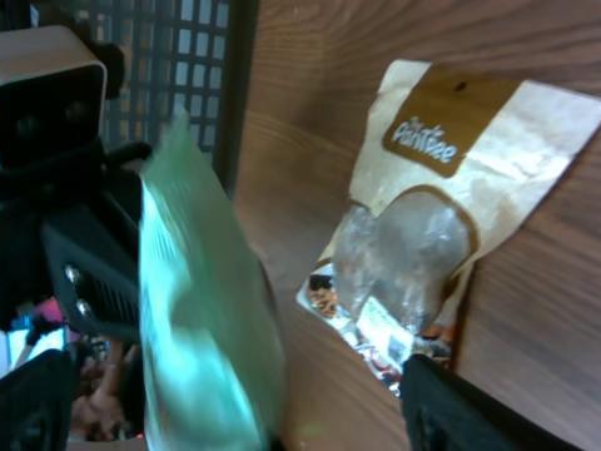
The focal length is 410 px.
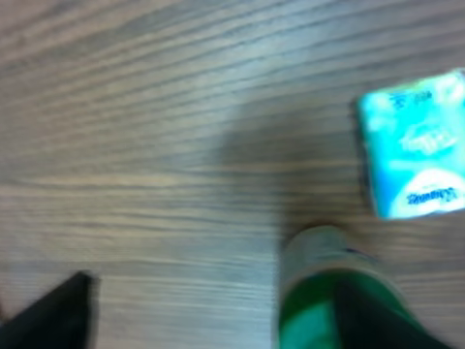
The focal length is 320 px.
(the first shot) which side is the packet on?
right
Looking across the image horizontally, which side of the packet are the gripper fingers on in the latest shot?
left
